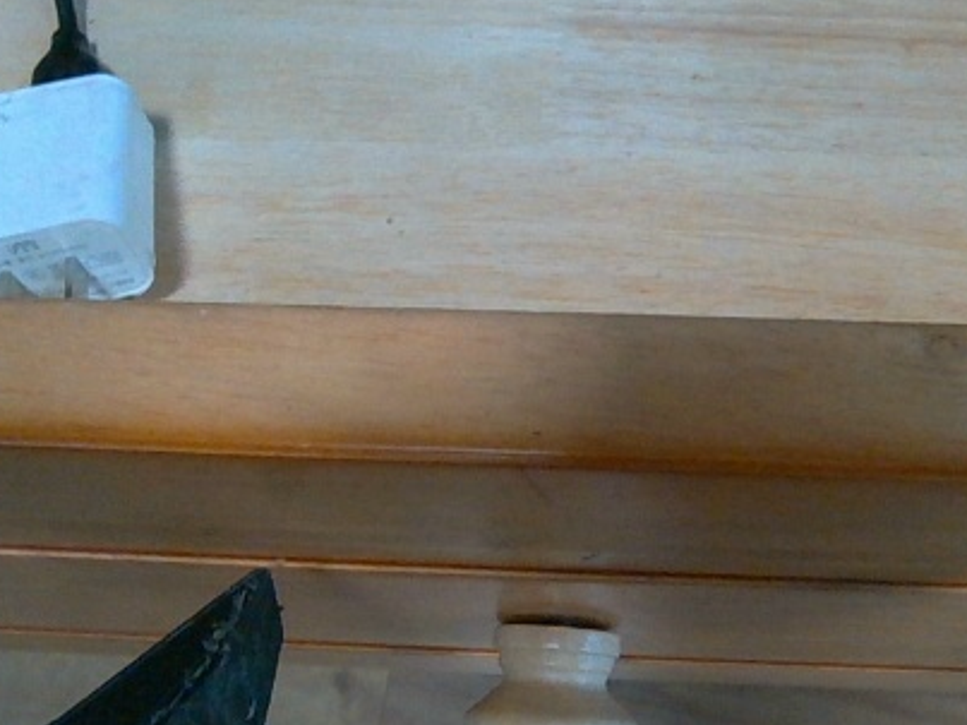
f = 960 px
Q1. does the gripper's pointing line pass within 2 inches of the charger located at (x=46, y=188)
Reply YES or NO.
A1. NO

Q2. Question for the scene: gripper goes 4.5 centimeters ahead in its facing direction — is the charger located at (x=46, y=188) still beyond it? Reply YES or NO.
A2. YES

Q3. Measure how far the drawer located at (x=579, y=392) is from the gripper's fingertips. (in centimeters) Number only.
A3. 3.0

